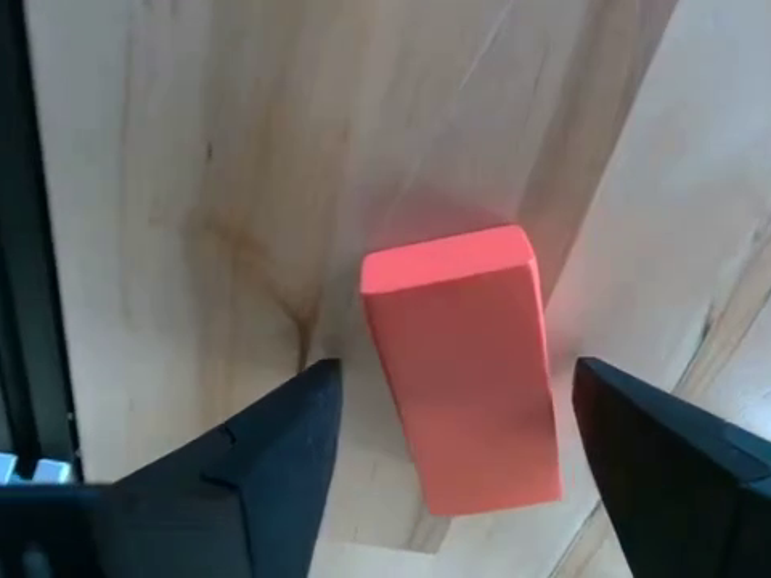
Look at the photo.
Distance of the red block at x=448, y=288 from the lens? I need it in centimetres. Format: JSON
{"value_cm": 8.6}
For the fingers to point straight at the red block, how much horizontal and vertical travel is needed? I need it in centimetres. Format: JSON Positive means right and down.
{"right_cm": -0.5, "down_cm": -2.6}
